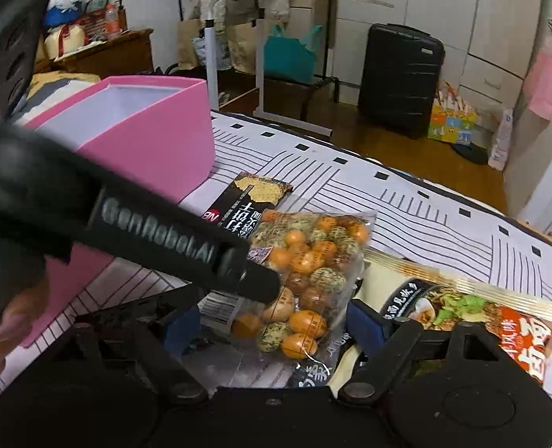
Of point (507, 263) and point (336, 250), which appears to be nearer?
point (336, 250)

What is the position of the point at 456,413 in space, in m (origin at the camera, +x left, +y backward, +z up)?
(-0.037, -0.042, -0.038)

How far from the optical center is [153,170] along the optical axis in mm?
246

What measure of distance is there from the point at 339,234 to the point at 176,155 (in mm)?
171

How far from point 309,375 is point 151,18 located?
6.247 ft

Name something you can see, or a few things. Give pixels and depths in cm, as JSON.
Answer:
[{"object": "black cracker pack", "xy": [253, 200], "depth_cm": 27.6}, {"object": "black suitcase", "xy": [400, 79], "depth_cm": 113.1}, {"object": "noodle packet", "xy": [472, 313], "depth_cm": 11.9}, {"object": "tall pink box", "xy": [151, 141], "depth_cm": 23.2}]

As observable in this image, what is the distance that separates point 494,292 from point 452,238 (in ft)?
0.47

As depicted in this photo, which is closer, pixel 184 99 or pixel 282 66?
pixel 184 99

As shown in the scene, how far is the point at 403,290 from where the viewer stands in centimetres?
14.9

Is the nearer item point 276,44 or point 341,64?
point 276,44

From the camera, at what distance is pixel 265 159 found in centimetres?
35.1

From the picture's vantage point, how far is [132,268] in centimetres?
23.4

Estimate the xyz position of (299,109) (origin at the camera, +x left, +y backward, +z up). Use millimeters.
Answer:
(-114, -1350, 558)

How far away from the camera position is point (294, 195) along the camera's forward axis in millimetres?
301

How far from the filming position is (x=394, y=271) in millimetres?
166

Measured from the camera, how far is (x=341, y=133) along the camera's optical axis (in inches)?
50.83

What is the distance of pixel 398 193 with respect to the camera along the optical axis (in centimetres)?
31.3
